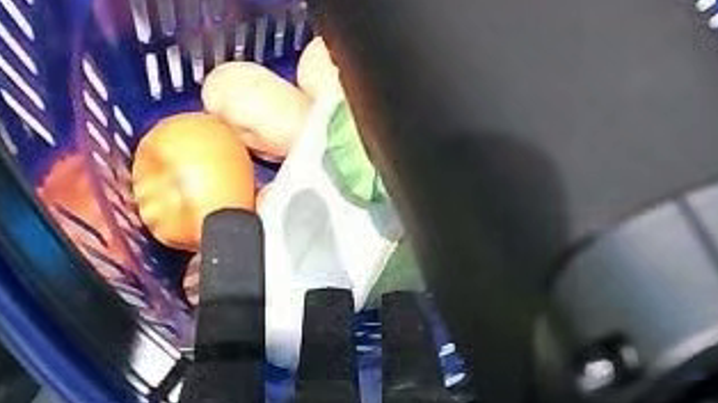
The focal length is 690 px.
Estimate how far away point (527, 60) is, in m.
0.063
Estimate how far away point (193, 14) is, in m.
0.394
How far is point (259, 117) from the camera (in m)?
0.424
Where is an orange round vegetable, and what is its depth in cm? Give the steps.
Pixel: (195, 168)
Edge pixels: (139, 213), (238, 142)
Apparent span = sqrt((238 - 139)^2 + (213 - 142)^2) = 122 px
True span ≈ 7.0 cm
Depth = focal length * true span / apparent span = 690 * 7.0 / 122 = 39.6 cm
